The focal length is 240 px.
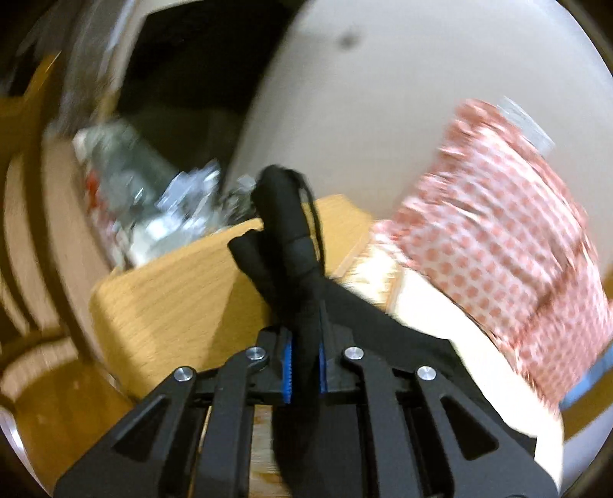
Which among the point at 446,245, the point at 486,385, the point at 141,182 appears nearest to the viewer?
the point at 486,385

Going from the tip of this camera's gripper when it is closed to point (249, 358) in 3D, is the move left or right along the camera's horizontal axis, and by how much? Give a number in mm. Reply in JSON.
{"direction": "left", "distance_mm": 20}

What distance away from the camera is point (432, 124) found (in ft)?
1.497

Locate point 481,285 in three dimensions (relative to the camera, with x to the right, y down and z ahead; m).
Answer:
(0.375, 0.072, 0.396)

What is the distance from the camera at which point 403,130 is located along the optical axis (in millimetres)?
500

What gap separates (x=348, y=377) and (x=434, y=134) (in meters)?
0.598

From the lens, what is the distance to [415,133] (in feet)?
1.598

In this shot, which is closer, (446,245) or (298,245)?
(298,245)

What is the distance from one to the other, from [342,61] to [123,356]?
0.757m

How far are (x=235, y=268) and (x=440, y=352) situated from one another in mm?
272

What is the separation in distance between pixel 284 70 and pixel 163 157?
1.706ft

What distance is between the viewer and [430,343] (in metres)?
0.249

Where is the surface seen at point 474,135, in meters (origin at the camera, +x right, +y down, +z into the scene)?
(0.394, -0.273, 0.391)

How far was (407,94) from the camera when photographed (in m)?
0.458

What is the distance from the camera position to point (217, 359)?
16.8cm

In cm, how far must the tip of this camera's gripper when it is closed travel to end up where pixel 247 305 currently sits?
10.9

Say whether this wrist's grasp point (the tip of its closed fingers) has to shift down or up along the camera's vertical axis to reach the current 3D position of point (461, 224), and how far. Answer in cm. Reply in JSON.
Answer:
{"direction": "up", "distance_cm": 9.1}

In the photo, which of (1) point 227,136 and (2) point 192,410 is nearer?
(2) point 192,410

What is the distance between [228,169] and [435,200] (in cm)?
52.7

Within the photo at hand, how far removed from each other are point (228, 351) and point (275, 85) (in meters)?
0.750

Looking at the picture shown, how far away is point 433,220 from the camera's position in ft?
1.426

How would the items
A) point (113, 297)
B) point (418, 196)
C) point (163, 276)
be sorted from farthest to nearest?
point (418, 196)
point (163, 276)
point (113, 297)

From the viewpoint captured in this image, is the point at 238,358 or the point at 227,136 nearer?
the point at 238,358

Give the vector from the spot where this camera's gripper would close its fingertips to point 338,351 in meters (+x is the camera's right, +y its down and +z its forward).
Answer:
(0.013, 0.003, -0.048)

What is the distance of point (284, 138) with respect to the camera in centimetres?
66.2

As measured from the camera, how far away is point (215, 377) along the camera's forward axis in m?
0.071

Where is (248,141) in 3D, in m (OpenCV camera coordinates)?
(-0.195, -0.377, 0.723)
